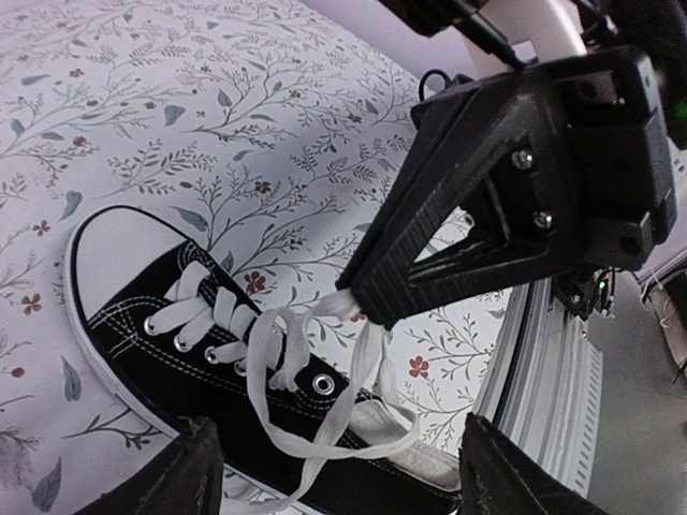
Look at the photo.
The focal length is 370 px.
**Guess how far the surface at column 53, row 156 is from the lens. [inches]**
Close to 8.5 inches.

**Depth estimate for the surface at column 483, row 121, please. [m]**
The depth is 0.092 metres.

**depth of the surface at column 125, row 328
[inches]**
It's roughly 6.0 inches from the lens.

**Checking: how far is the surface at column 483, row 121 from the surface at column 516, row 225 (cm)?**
~3.9 centimetres

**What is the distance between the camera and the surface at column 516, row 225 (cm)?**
I'd estimate 11.3 centimetres.

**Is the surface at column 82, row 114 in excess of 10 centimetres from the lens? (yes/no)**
yes

